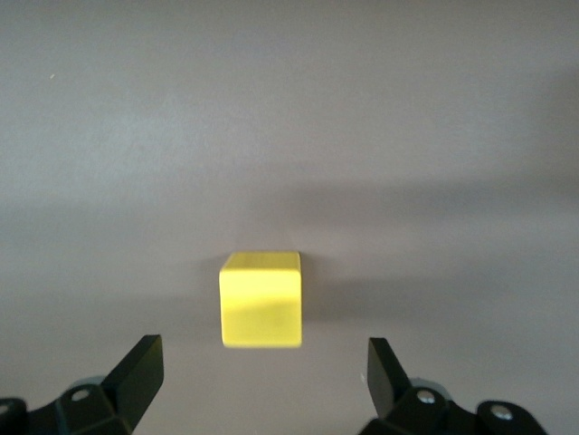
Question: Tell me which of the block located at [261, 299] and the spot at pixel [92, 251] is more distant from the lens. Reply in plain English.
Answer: Looks like the spot at pixel [92, 251].

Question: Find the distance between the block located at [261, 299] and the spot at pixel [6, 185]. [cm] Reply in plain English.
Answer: My estimate is 21cm.

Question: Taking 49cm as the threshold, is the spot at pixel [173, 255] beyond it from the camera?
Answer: no

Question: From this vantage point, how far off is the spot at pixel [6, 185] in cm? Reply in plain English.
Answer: Depth: 25cm.

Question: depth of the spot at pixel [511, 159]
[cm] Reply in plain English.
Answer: The camera is 25cm from the spot at pixel [511, 159].

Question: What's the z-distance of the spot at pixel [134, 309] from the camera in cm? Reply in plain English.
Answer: Approximately 27cm.

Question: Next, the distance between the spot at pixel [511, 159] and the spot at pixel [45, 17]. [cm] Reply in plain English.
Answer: They're about 34cm apart.

